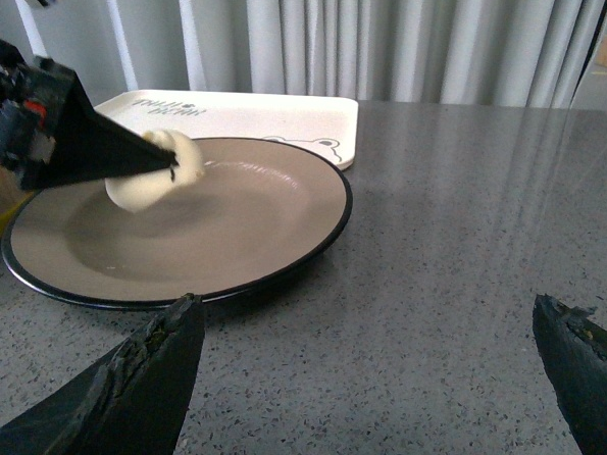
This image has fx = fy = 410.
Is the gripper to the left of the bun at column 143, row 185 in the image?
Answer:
no
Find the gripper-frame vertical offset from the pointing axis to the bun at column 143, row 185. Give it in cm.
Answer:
4.7 cm down
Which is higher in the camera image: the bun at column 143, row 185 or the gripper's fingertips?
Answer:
the bun at column 143, row 185
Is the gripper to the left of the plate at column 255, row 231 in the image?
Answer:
no
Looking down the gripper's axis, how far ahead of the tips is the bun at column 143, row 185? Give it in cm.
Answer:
16.6 cm
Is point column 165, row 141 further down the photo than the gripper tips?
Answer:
no
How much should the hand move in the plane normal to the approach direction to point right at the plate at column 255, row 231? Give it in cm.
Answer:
6.2 cm to the left, then 9.4 cm down
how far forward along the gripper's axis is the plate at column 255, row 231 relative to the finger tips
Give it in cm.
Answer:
18.3 cm
